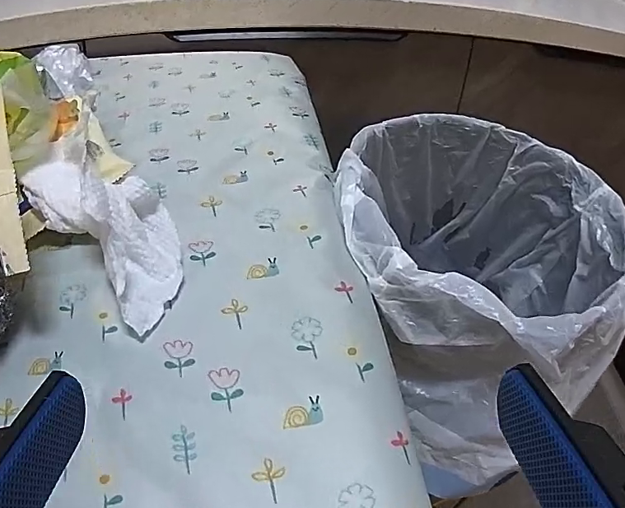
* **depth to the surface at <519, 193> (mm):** 475
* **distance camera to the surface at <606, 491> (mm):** 67
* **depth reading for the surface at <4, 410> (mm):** 218
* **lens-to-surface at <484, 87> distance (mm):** 684
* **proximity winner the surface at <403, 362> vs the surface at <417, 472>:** surface at <417, 472>
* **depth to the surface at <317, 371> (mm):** 253
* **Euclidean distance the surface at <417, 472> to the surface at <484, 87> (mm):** 609
